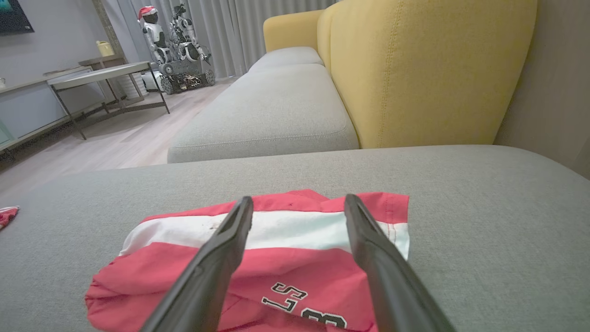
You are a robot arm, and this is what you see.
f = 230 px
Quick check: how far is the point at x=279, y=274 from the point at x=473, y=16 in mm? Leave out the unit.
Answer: 546
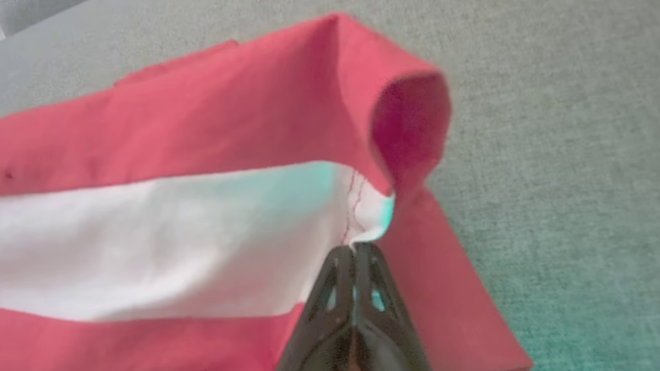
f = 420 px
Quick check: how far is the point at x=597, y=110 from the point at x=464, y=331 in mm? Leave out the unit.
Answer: 85
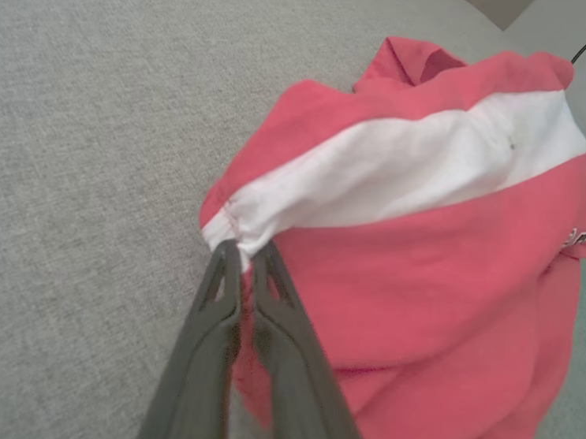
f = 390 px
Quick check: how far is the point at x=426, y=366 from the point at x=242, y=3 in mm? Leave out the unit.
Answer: 228
